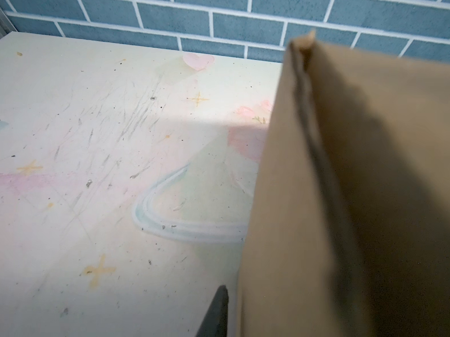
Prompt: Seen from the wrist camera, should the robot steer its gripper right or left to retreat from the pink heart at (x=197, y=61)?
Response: Right

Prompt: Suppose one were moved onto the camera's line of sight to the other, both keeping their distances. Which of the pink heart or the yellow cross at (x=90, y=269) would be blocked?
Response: The pink heart

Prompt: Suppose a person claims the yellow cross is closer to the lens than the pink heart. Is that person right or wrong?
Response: Right

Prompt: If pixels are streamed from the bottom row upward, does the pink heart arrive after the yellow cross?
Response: Yes

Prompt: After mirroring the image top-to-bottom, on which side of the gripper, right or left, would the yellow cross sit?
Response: Left

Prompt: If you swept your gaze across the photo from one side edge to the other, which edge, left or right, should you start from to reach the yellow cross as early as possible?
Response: Left

